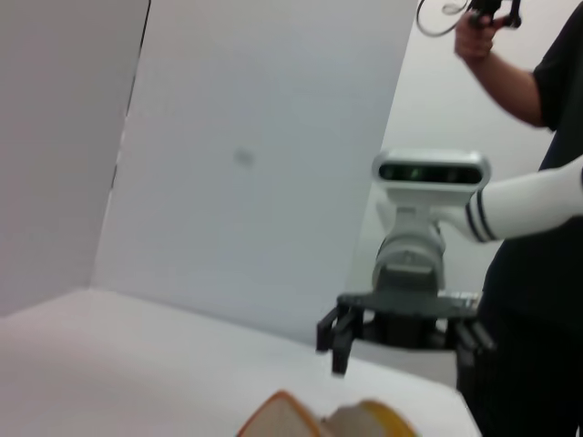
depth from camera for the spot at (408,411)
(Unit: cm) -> 67.0
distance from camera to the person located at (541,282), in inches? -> 31.7
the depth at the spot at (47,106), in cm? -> 65.0
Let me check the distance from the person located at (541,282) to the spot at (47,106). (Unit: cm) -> 69.8
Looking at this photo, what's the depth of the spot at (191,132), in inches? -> 33.1
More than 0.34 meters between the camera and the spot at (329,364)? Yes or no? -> Yes.
